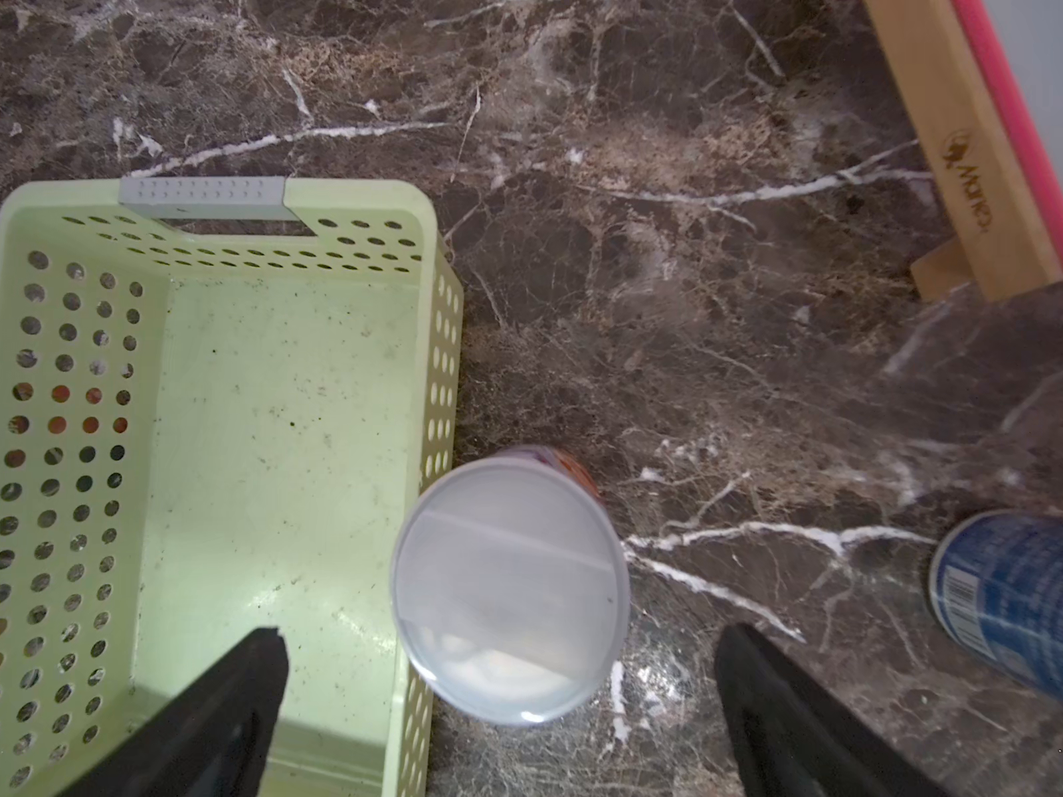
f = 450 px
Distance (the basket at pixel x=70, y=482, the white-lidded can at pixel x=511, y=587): 24.7cm
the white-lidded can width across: 6.6cm
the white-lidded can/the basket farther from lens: the basket
